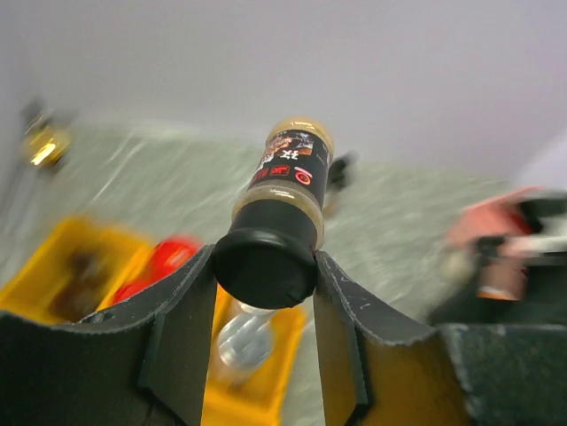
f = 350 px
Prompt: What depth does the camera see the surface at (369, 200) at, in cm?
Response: 80.8 centimetres

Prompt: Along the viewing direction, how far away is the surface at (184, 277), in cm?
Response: 10.5 centimetres

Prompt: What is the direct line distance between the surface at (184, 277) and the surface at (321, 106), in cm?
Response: 67.8 centimetres

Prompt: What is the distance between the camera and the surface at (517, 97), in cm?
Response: 77.1 centimetres

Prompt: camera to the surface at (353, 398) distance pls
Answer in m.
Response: 0.069 metres

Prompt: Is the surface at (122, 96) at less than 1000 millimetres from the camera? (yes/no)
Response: Yes

